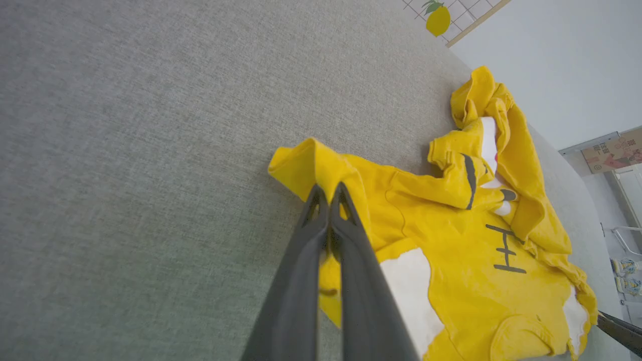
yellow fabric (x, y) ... <451, 260>
